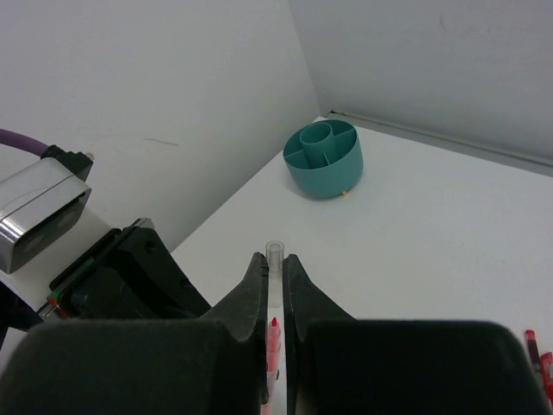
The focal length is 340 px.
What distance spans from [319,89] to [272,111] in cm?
15.4

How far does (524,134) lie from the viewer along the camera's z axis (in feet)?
1.978

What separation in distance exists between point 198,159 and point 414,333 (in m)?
0.803

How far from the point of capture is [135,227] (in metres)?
0.207

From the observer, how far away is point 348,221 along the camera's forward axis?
62.6cm

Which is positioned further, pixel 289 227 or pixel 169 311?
pixel 289 227

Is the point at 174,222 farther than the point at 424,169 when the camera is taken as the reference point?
Yes

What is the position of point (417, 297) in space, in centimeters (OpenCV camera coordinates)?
(19.9, 12.8, 49.0)

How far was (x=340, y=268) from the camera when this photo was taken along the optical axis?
567 mm

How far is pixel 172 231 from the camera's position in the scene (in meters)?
0.822

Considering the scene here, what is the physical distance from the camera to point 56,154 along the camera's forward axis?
16.1 cm

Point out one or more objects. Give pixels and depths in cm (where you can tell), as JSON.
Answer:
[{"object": "clear pen cap", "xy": [276, 252]}, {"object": "teal organiser cup", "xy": [323, 157], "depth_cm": 63.7}]

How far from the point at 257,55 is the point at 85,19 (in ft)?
1.200

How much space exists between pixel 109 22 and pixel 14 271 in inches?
22.46

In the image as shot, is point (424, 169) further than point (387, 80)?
No

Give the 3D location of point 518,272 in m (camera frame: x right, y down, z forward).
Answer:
(0.330, 0.087, 0.466)

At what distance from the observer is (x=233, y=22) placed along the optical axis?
2.403ft

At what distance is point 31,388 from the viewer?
30 millimetres
